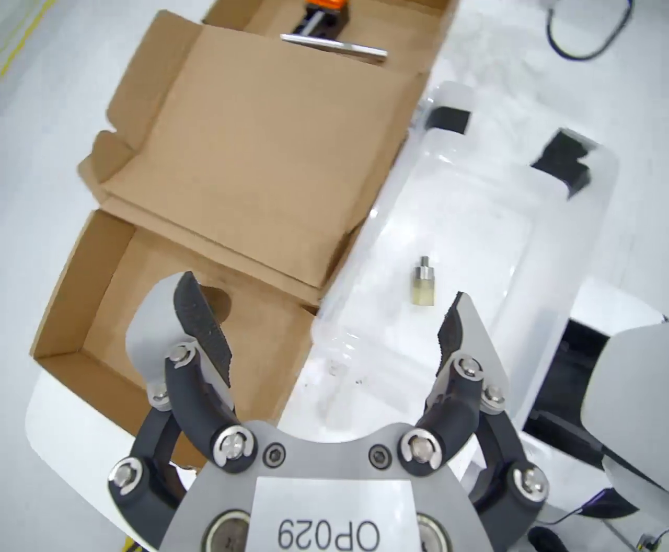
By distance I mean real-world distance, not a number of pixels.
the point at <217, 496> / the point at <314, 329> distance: 16.8 centimetres
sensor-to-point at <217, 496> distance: 5.3 centimetres
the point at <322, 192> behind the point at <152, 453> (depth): 22.3 centimetres
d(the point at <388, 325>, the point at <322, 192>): 18.0 centimetres
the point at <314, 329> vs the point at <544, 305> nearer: the point at <314, 329>
